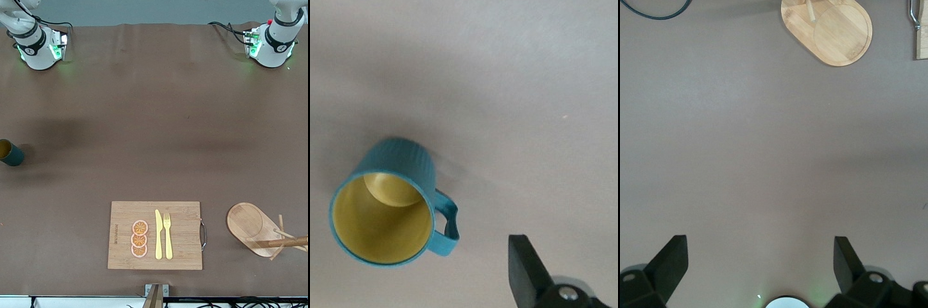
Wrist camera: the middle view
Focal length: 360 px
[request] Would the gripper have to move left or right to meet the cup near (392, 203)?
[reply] left
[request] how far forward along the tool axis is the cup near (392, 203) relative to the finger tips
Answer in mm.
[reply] approx. 196 millimeters
